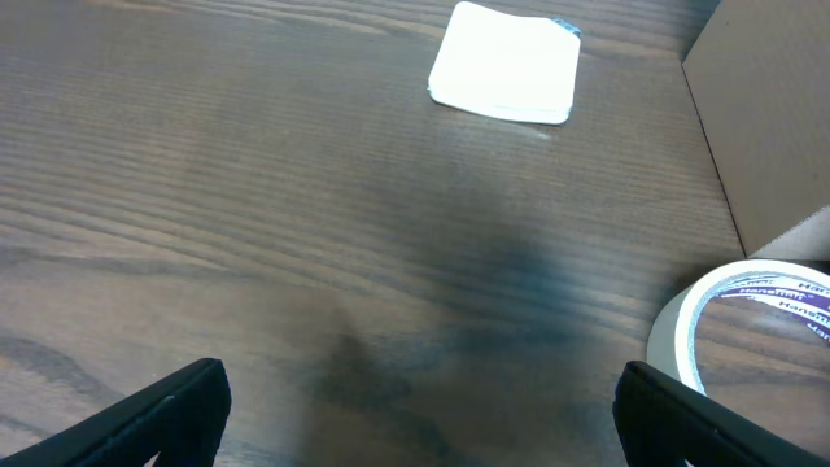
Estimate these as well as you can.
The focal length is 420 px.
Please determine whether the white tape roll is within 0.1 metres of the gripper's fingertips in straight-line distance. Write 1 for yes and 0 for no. 0
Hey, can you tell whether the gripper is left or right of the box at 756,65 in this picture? left
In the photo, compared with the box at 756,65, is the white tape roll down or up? down
